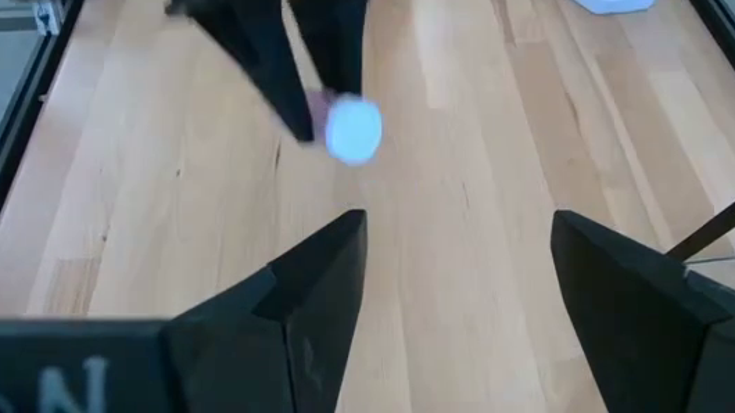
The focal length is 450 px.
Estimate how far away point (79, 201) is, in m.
0.38
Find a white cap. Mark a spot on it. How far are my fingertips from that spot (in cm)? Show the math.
Where the fingertips would meet: at (456, 238), depth ≈ 10.9 cm
White cap: at (354, 128), depth ≈ 18.8 cm
Forward = object depth - fingertip depth = 18.8 - 10.9 = 7.9 cm
Right of the fingertips ≈ -3.5 cm
Down from the fingertips ≈ -3.3 cm
Distance = √(forward² + right² + down²) = √(7.9² + (-3.5)² + (-3.3)²) = 9.2 cm
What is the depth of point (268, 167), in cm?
40.5
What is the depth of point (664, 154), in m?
0.42
